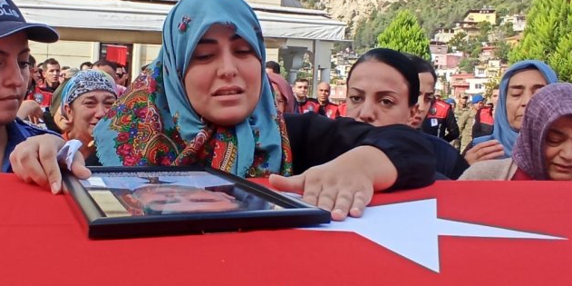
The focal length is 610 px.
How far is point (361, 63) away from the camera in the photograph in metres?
2.94

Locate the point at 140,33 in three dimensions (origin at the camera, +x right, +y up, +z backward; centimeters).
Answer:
(-274, 207, -1126)

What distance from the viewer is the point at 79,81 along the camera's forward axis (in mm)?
3368

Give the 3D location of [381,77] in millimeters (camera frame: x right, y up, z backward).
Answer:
(407, 289, -2760)

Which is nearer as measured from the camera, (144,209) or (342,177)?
(144,209)

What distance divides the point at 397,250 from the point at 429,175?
0.48 m

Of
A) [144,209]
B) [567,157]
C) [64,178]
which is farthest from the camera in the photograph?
[567,157]

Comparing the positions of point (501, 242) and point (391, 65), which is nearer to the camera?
point (501, 242)

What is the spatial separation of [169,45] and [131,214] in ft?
2.72

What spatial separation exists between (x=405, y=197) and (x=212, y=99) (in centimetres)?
50

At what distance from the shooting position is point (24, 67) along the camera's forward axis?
5.69ft

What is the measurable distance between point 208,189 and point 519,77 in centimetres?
326

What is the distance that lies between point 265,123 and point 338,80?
6482 centimetres

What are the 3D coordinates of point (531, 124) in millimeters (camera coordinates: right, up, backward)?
(977, 79, -2636)

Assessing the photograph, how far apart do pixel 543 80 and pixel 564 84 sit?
49.0 inches

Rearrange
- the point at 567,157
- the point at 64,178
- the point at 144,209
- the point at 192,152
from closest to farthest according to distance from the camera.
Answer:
the point at 144,209 → the point at 64,178 → the point at 192,152 → the point at 567,157

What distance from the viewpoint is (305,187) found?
3.63 ft

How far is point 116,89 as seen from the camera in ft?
12.2

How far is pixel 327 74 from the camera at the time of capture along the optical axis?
14.3 m

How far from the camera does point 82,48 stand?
47.8 ft

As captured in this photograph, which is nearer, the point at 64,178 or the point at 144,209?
the point at 144,209

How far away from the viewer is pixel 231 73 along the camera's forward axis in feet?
4.69

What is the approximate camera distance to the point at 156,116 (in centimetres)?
154
